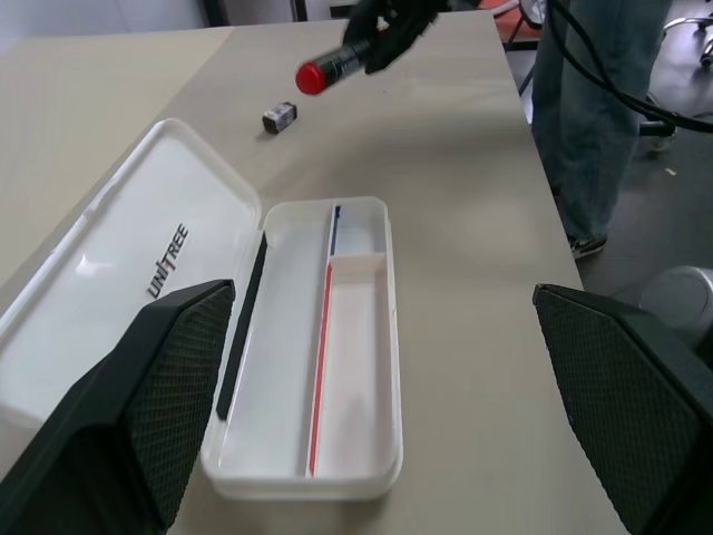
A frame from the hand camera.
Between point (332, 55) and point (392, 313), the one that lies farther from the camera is point (332, 55).
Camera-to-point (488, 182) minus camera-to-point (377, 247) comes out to five centimetres.
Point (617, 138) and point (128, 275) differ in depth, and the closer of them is point (128, 275).
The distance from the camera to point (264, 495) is seventeen centimetres.
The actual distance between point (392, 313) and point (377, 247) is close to seven centimetres.
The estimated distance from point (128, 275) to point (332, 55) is twenty-one centimetres.
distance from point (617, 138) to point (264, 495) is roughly one hundred eight centimetres
